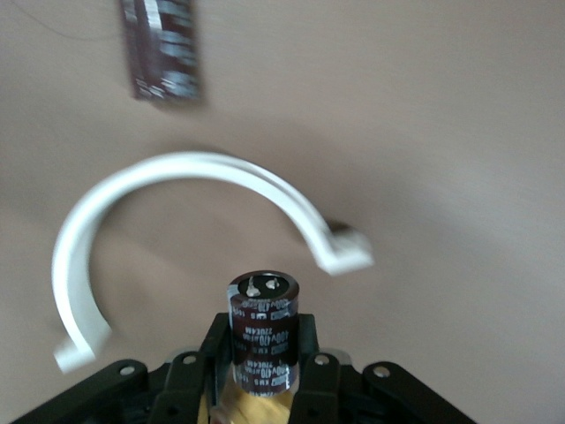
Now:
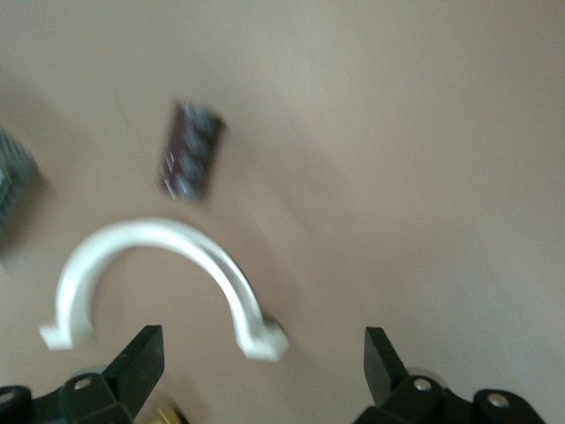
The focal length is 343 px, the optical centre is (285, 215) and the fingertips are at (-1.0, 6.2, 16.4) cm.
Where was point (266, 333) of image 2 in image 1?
[346, 243]
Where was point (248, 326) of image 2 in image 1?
[326, 243]
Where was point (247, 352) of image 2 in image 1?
[334, 271]
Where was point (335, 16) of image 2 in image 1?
out of view
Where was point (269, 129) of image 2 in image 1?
out of view
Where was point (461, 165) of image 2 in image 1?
out of view
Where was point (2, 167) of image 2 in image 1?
out of view
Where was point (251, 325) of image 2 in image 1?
[327, 241]
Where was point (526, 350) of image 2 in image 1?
out of view
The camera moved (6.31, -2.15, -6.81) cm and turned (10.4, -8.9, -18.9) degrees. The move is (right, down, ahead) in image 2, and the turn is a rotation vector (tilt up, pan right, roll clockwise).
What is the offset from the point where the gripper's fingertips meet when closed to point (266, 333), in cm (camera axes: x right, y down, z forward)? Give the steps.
Match in image 1: (346, 243)
Lens distortion: small
With the camera's turn undone = (346, 243) rotated by (-10.4, 8.9, 18.9) degrees = (381, 338)
Shift in x = 381 - 266 = 115 px
Pixels from centre = 381 - 285 = 96 px
Depth = (focal length * move right - pixels from centre * move ahead) / shift = (343 * 6.31 - 96 * (-6.81)) / 115 = (2164.33 - (-653.76)) / 115 = 2818.09 / 115 = 24.5 cm
Right of the camera = (x - centre x) * depth / focal length = (266 - 285) * 24.5 / 343 = -1.4 cm
Down from the camera = (y - centre y) * depth / focal length = (333 - 215) * 24.5 / 343 = 8.4 cm
Offset = (right, down, depth) - fingertips = (-1.4, 8.4, 24.5) - (-1.0, 6.2, 16.4) = (-0.4, 2.2, 8.1) cm
Between the fingers? no
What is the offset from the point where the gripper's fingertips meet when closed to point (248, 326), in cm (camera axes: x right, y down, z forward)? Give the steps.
Match in image 1: (326, 243)
Lens distortion: small
With the camera's turn undone = (326, 243) rotated by (-10.4, 8.9, 18.9) degrees = (360, 330)
Shift in x = 360 - 248 = 112 px
Pixels from centre = 360 - 285 = 75 px
Depth = (focal length * move right - pixels from centre * move ahead) / shift = (343 * 6.31 - 75 * (-6.81)) / 112 = (2164.33 - (-510.75)) / 112 = 2675.08 / 112 = 23.9 cm
Right of the camera = (x - centre x) * depth / focal length = (248 - 285) * 23.9 / 343 = -2.6 cm
Down from the camera = (y - centre y) * depth / focal length = (326 - 215) * 23.9 / 343 = 7.7 cm
Offset = (right, down, depth) - fingertips = (-2.6, 7.7, 23.9) - (-1.0, 6.2, 16.4) = (-1.6, 1.5, 7.5) cm
Between the fingers? no
